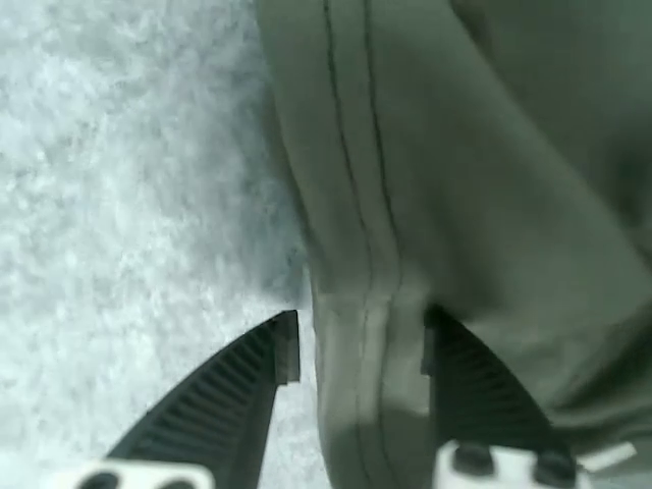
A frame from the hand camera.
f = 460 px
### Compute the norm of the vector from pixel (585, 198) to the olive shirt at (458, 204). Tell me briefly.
Close to 2.9 centimetres.

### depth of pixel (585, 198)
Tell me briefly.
Its depth is about 10.9 centimetres.

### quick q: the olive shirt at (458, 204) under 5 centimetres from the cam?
nope

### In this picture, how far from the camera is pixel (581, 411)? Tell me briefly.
Roughly 13.4 centimetres.

